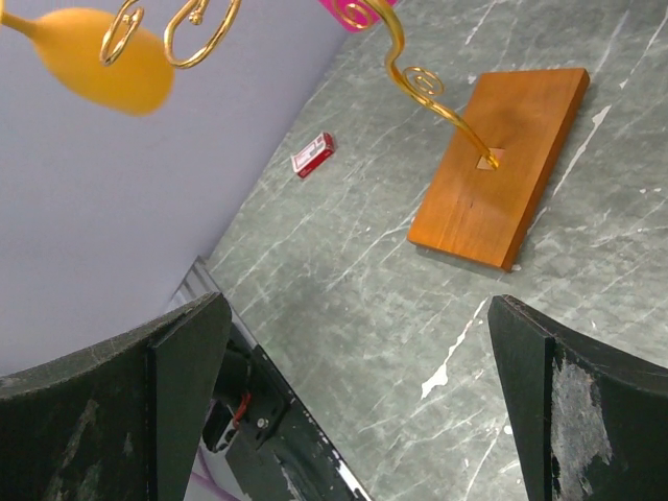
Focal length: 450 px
Which one is closer up, point [590, 438] or point [163, 277]? Tell me briefly.
From the camera's viewpoint, the closer of point [590, 438] and point [163, 277] is point [590, 438].
please estimate depth for point [39, 247]
Tell me briefly.
Seen from the camera, point [39, 247] lies at a depth of 701mm.
Camera distance of point [173, 174]? Tell me briefly.
Relative to the camera, point [173, 174] sits at a depth of 755mm.
What depth would a depth sensor at the camera report for point [181, 386]? Tell me briefly.
In this image, the depth of point [181, 386] is roughly 117mm.
